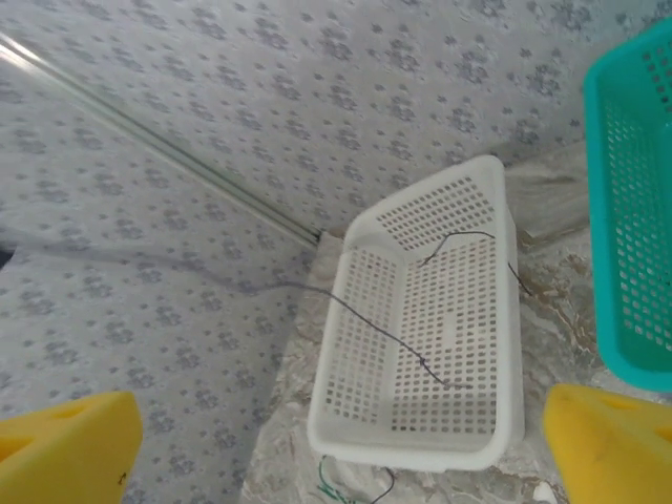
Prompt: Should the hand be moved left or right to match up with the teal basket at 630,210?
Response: Confirmed: right.

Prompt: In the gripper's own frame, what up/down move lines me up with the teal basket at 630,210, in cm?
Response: It's 5.1 cm down.

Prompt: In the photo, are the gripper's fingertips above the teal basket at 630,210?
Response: No.

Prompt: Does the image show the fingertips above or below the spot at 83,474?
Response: The fingertips appear above the spot at 83,474 in the image.

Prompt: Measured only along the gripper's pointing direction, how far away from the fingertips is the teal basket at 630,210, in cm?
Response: About 28.1 cm.

